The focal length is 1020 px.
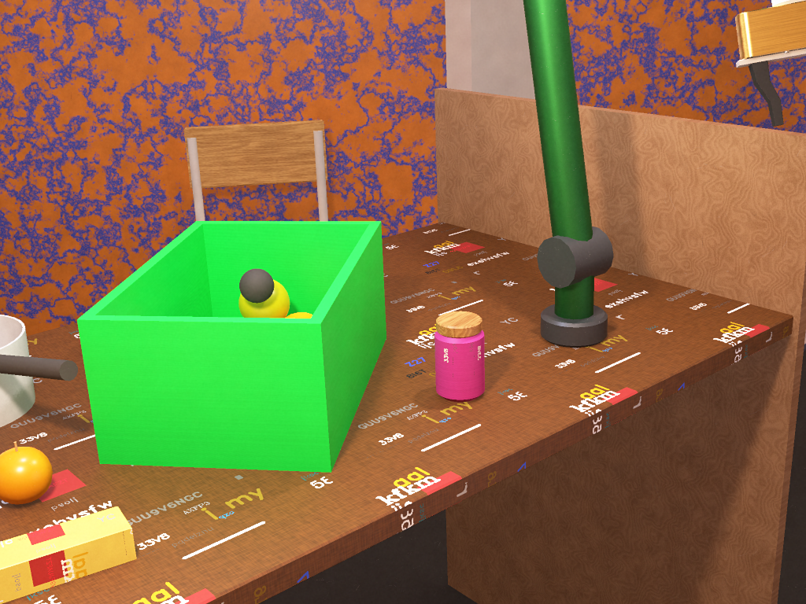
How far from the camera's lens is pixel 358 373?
4.046 feet

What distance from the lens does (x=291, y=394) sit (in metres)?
1.061

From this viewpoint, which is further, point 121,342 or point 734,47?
point 734,47

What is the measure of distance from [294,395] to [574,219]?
1.594 ft

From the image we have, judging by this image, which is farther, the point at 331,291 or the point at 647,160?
the point at 647,160

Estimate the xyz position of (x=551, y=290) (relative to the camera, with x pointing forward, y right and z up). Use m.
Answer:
(1.598, 0.232, 0.018)

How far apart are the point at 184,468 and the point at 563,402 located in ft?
1.474

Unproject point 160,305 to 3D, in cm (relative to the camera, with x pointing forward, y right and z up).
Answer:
(125.5, -29.8, -0.4)

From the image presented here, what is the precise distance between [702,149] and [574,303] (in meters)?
0.336

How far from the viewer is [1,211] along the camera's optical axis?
11.122 ft

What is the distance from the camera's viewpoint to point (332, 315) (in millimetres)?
1083

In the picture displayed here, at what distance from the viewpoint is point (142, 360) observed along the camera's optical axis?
1.072 m

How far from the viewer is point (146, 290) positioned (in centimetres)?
121.1

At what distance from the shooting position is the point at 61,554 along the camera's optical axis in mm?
906

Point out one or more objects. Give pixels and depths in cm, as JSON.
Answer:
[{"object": "ball", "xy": [256, 285], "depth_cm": 127.6}]

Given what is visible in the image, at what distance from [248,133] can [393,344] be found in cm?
182.3

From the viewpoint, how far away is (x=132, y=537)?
0.938 m

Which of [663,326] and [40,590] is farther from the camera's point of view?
[663,326]
